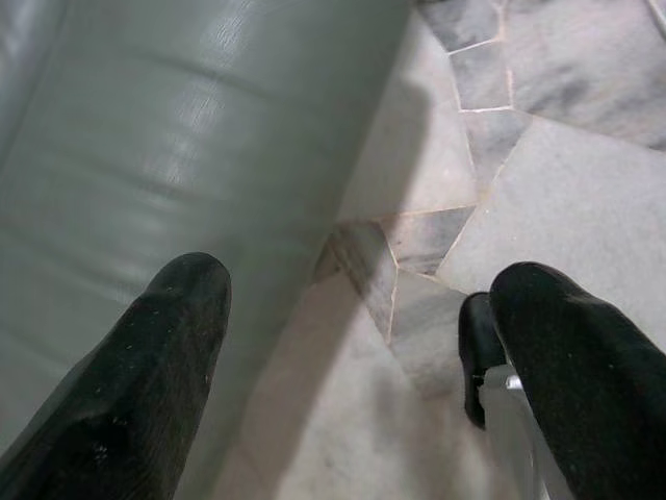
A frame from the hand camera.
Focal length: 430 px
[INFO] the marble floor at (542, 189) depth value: 65.2 cm
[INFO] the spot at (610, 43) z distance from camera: 64.4 cm
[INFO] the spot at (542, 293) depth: 8.7 cm
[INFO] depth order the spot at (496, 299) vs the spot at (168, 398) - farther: the spot at (496, 299)
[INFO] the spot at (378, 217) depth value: 69.8 cm
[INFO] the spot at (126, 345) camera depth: 6.6 cm
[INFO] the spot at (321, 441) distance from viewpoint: 69.7 cm
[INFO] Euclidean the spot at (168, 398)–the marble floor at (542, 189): 68.8 cm
